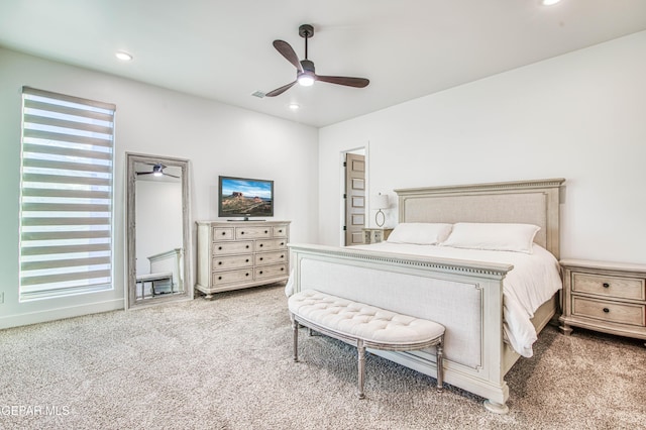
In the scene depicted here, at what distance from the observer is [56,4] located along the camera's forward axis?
250cm

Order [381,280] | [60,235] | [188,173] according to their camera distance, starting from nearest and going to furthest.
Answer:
1. [381,280]
2. [60,235]
3. [188,173]

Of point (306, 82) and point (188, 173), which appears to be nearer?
point (306, 82)

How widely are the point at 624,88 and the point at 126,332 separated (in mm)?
5577

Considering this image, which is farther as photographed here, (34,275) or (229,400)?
(34,275)

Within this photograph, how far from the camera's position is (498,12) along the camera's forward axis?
2602mm

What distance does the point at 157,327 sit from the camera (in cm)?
316

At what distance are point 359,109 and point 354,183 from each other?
146 centimetres

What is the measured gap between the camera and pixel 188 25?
110 inches

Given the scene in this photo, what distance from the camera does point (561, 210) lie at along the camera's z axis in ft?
10.8

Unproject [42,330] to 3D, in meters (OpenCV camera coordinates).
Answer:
(-2.89, 1.19, 3.06)

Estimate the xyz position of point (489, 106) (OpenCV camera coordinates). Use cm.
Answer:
(214, -140, 384)

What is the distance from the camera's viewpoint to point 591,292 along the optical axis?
9.27ft

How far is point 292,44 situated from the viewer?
3.10 meters

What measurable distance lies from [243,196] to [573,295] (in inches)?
174

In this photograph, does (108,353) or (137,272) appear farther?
(137,272)

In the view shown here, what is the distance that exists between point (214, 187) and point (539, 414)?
448cm

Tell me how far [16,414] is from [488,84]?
17.4ft

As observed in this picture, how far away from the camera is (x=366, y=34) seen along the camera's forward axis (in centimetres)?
295

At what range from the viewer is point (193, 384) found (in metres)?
2.08

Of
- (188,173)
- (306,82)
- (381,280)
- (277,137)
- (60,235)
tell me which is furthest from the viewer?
(277,137)

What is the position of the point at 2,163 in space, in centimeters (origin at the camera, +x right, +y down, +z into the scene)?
(-336, -55, 312)

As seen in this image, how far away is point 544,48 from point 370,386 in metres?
3.76
